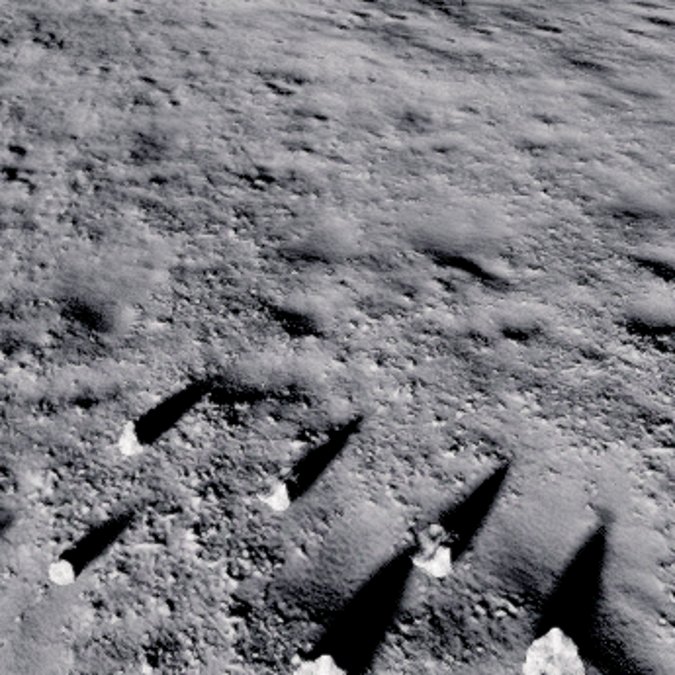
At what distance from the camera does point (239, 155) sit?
9.70 meters

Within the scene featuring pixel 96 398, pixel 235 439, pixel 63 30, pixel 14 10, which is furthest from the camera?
pixel 14 10

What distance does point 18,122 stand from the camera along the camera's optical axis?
37.2ft

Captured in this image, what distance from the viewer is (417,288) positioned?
693cm

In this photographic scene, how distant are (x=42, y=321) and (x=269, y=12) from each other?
1106cm

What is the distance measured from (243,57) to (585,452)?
11.0 m

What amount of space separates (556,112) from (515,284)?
4.63m

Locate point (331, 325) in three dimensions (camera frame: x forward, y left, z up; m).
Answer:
(6.69, 0.02, 0.15)

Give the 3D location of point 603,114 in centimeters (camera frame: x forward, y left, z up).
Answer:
(945, -439, 368)

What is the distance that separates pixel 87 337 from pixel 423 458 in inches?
151

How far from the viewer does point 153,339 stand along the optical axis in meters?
6.91

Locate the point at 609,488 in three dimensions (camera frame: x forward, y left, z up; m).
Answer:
(4.86, -2.17, -1.19)

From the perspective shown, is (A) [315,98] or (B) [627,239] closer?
(B) [627,239]

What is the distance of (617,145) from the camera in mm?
8674

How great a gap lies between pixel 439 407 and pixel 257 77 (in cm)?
882

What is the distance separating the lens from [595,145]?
8742 millimetres

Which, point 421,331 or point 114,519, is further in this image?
point 421,331

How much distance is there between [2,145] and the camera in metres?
10.7

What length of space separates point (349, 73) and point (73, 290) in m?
6.86

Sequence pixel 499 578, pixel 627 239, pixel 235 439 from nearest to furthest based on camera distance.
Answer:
pixel 499 578
pixel 235 439
pixel 627 239

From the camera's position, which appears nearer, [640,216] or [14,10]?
[640,216]

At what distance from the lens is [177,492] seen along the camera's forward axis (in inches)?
218

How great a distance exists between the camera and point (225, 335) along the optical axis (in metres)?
6.81
